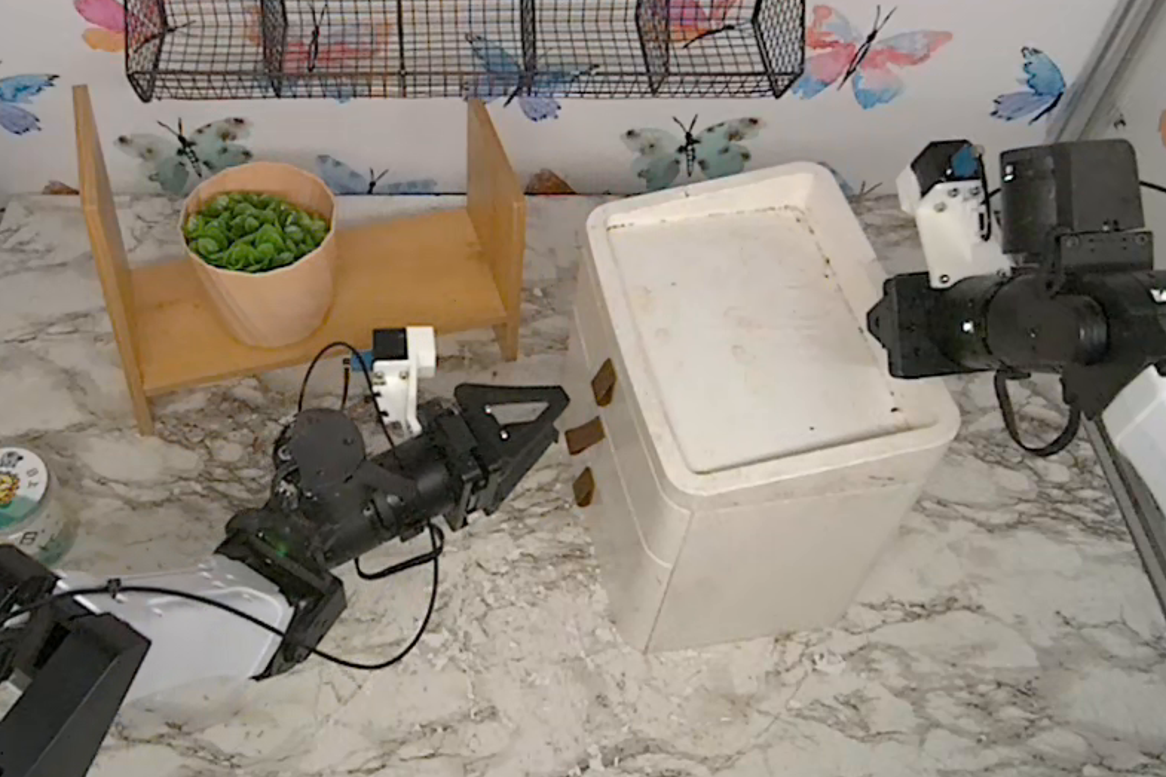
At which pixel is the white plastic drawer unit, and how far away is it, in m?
(762, 479), 0.731 m
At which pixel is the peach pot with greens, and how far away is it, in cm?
(260, 236), 93.8 cm
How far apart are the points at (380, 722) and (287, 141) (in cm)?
62.3
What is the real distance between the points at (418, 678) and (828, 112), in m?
0.711
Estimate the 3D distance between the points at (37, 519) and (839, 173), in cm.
70.1
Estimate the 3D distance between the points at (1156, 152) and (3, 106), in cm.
112.6
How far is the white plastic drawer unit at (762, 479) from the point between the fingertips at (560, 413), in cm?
14.9
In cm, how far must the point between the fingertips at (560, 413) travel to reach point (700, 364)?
10.7
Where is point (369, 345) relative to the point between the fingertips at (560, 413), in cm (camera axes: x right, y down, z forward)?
-13.8, -4.9, 0.5
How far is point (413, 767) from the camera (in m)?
0.864
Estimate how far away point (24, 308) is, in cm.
116.6
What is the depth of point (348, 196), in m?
1.278
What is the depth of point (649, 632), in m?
0.904
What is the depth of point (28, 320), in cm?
114.7
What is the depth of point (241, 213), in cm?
95.0
